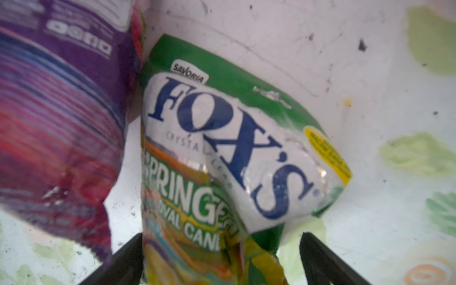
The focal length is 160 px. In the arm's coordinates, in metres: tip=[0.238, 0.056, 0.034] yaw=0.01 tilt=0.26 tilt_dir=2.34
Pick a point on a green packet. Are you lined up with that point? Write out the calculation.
Green packet: pixel (244, 166)
Spot straight below the gripper: (227, 213)
Gap right in the picture ≈ 0.013 m
Gap up in the picture ≈ 0.056 m
Picture right, in the arm's axes = (cos(yaw), sin(yaw)) = (cos(0.01), sin(0.01)) = (1.000, 0.010)
Picture up, in the arm's axes = (-sin(yaw), cos(yaw)) = (-0.010, 1.000)
Move = gap right × picture right + gap up × picture up = 0.013 × (1.000, 0.010) + 0.056 × (-0.010, 1.000) = (0.012, 0.056) m
Target = tip + move = (0.238, 0.056) + (0.012, 0.056) = (0.250, 0.112) m
Length of the move = √(0.012² + 0.056²) = 0.057 m
Lined up (within 0.02 m)? 0.057 ≥ 0.02, so no
